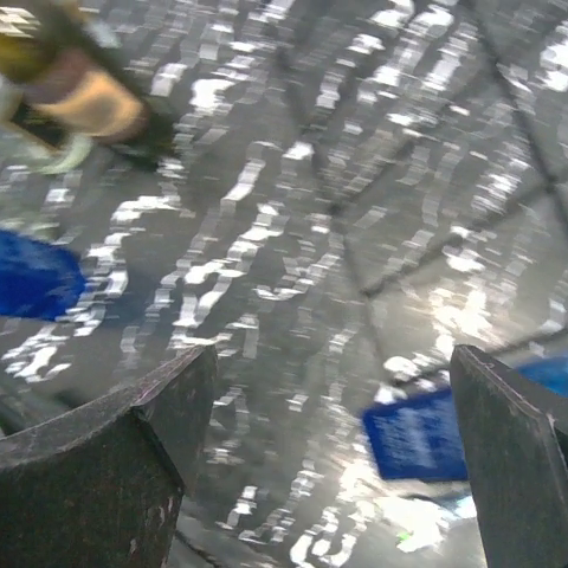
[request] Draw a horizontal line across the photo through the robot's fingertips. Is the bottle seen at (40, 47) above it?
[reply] Yes
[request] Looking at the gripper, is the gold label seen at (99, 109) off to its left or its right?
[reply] Left
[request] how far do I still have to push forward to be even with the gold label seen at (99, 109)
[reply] 30.4 centimeters
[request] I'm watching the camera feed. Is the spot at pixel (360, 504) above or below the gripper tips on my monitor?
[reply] Below
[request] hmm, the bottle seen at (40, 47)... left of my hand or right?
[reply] Left
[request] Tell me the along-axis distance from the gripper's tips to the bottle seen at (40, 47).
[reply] 27.9 centimeters
